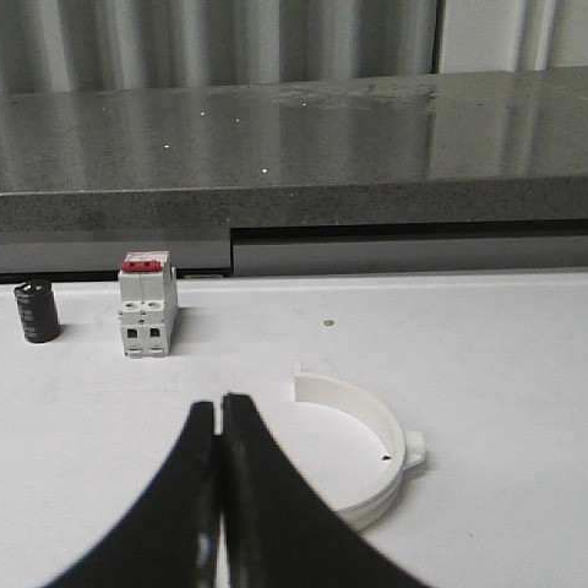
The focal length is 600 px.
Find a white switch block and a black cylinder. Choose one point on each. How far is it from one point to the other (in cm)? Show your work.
White switch block: at (148, 308), depth ≈ 46.2 cm
Black cylinder: at (38, 312), depth ≈ 49.3 cm
Difference in the image plane ≈ 9.3 cm
Depth difference = 49.3 − 46.2 = 3.1 cm
Distance = √(difference in the image plane² + depth difference²) = √(9.3² + 3.1²) = 9.8 cm
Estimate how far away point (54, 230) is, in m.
0.570
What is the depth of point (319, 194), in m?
0.538
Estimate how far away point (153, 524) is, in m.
0.073
